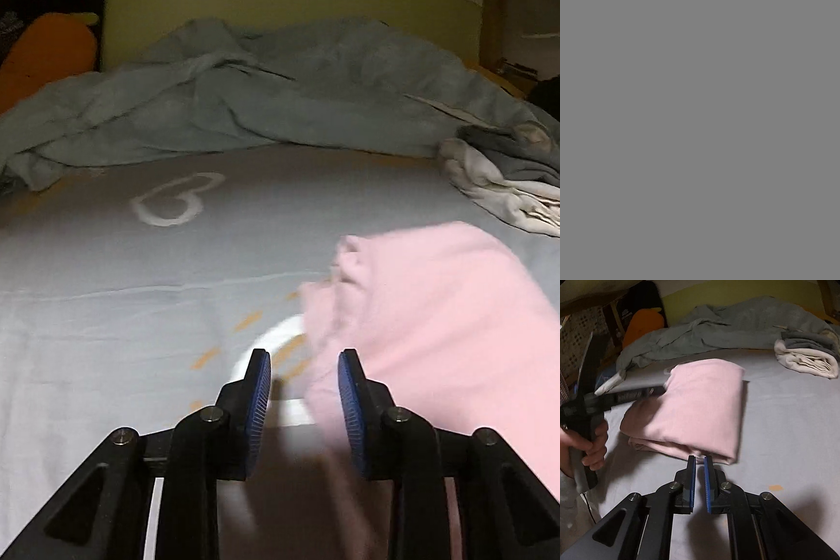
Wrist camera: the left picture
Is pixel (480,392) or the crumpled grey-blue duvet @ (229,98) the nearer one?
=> Looks like pixel (480,392).
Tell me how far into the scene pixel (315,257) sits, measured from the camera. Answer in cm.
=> It's 22.9 centimeters away.
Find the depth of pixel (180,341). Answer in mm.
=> The depth is 170 millimeters.
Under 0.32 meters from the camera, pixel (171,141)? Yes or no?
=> No.
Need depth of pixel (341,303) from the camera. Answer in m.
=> Close to 0.148 meters.
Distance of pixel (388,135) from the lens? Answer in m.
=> Close to 0.408 meters.
